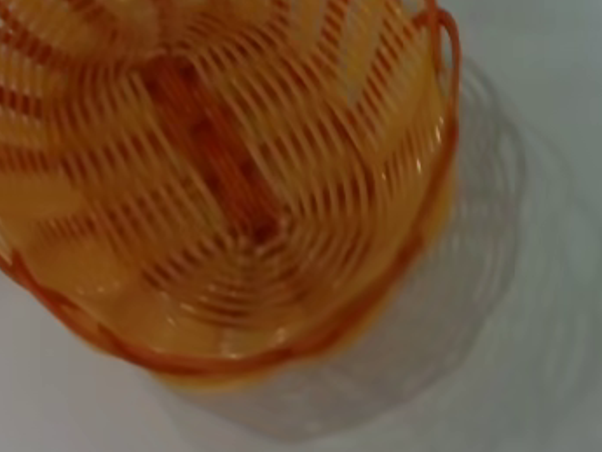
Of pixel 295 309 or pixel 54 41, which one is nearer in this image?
pixel 295 309

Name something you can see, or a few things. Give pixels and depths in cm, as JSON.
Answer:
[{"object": "basket", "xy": [185, 123], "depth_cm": 31.9}]

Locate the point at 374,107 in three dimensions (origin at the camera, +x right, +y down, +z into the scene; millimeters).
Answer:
(21, -34, 300)

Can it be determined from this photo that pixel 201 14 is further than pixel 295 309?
Yes

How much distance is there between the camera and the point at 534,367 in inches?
10.90

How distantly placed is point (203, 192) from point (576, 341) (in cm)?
11.2

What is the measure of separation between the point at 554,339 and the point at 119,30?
166mm

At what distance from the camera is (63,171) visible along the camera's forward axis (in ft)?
1.020

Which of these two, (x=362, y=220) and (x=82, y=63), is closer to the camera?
(x=362, y=220)

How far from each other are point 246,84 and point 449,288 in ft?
0.290

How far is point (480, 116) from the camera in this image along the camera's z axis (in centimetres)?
32.6

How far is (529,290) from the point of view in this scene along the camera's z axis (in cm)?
29.0

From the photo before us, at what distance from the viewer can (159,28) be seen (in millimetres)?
341

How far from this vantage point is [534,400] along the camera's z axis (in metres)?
0.272

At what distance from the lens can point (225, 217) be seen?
299 mm

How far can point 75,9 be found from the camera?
13.47 inches

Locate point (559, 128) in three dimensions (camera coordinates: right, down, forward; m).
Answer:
(0.079, -0.030, 0.319)

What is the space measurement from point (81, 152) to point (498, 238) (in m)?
0.123
